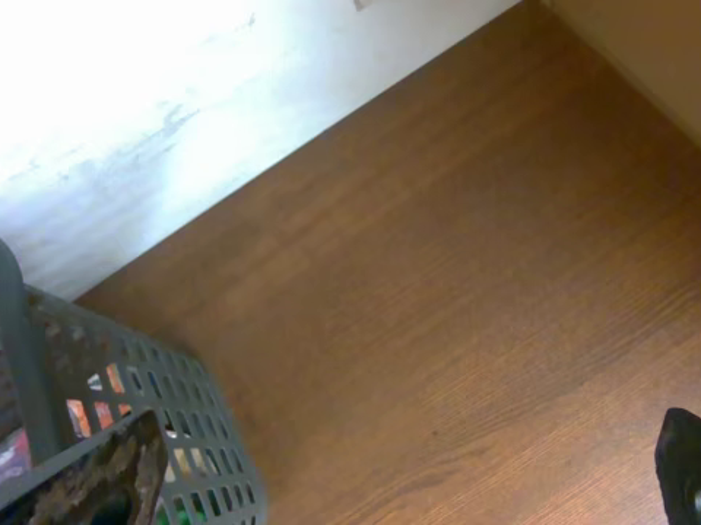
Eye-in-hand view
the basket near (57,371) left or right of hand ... left
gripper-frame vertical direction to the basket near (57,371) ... down
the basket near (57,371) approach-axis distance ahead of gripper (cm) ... 15.8
